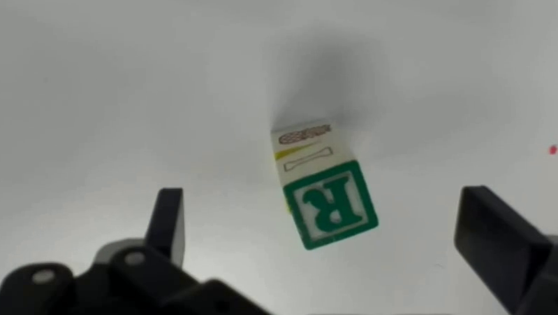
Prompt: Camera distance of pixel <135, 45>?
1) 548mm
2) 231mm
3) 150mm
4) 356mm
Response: 2

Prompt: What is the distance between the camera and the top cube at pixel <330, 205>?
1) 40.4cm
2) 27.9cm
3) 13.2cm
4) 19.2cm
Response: 4

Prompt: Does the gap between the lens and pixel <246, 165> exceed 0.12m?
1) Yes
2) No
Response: 1

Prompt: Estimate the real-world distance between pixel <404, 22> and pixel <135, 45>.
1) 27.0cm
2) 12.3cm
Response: 2

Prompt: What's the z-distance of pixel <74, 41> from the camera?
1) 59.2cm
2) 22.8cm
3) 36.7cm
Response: 2

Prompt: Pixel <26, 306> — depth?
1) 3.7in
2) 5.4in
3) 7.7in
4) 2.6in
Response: 1

